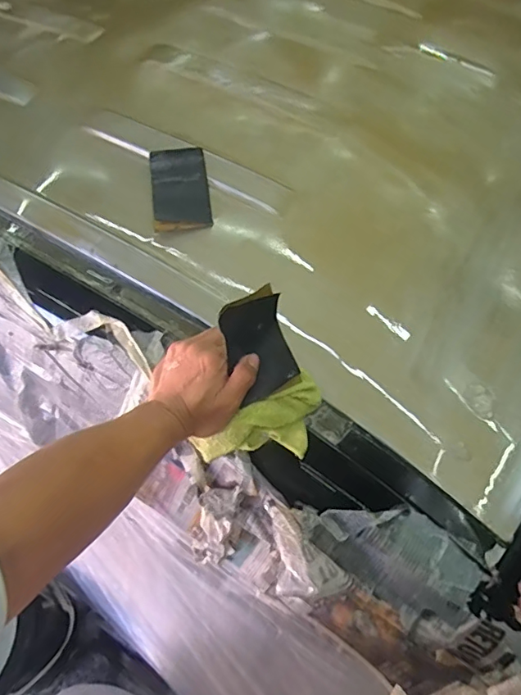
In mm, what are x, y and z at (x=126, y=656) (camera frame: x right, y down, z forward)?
(-317, 730, 1181)

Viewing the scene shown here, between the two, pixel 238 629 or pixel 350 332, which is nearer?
pixel 350 332

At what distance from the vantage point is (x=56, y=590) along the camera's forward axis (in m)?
1.117

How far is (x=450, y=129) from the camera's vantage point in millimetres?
740

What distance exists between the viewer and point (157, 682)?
44.77 inches

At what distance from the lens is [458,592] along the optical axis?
0.508 meters

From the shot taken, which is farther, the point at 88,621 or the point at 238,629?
the point at 88,621

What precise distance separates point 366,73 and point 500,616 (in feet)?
2.444

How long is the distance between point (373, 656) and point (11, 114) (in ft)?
2.853

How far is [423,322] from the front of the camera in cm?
59.2

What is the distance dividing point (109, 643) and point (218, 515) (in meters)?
0.906

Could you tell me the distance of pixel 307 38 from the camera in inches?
31.41

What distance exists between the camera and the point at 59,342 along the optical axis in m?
0.586

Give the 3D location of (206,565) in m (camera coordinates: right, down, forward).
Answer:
(-0.074, 0.303, 0.693)

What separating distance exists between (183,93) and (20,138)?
239 millimetres

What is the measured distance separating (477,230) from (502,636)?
1.512 feet

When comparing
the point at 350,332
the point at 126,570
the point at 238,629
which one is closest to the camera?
the point at 350,332

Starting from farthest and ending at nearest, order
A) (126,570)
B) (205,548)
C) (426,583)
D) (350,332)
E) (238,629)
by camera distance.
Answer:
1. (126,570)
2. (238,629)
3. (205,548)
4. (350,332)
5. (426,583)

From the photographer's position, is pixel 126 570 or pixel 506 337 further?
pixel 126 570

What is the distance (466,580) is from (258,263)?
0.407 metres

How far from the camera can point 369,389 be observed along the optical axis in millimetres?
566

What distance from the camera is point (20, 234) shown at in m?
0.620

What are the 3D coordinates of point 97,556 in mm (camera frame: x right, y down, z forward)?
(-280, 359, 860)
